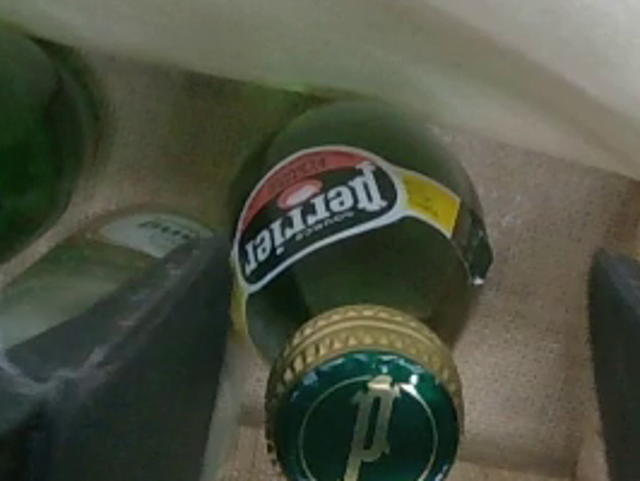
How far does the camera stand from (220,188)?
1.018 feet

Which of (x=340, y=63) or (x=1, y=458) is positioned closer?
(x=1, y=458)

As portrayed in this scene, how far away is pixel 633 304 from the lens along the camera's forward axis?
0.387 feet

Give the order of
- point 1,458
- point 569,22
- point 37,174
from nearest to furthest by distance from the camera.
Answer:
1. point 1,458
2. point 569,22
3. point 37,174

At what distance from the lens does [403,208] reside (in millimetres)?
179

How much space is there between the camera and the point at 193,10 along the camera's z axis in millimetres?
226

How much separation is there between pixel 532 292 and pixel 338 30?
0.472 feet

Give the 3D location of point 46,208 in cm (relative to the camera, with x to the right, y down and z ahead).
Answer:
(-6.7, -0.9, 24.3)

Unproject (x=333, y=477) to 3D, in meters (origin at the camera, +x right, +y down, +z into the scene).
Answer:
(0.002, 0.032, 0.131)

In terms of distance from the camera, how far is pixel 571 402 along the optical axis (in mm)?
327

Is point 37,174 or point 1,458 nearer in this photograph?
point 1,458

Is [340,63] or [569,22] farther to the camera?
[340,63]

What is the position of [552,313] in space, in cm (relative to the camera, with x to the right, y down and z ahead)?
(8.0, 2.5, 32.0)

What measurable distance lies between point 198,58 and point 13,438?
0.683 feet

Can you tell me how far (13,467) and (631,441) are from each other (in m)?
0.08

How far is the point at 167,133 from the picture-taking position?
1.006 ft

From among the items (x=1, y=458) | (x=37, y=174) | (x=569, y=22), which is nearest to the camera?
(x=1, y=458)

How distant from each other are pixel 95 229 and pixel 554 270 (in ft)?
0.50

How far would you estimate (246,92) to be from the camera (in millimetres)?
302

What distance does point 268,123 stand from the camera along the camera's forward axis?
30.4cm

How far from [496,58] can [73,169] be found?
135mm

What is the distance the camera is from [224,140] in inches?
12.03

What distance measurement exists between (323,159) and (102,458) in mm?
103
